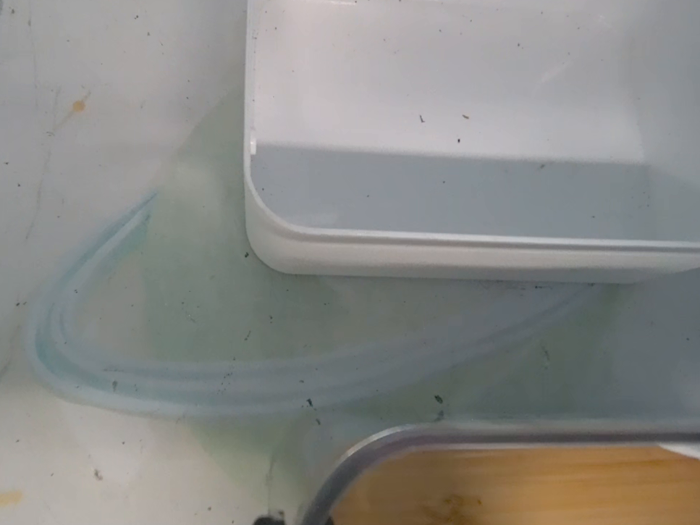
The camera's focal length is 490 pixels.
- Robot, how far forward along the gripper's axis is the white tub at (519, 96) from your fingertips?
- Around 6.5 inches forward.
- I want to point straight at the white tub at (519, 96). In my camera view, up or down?
- Up in the wrist-cam view.
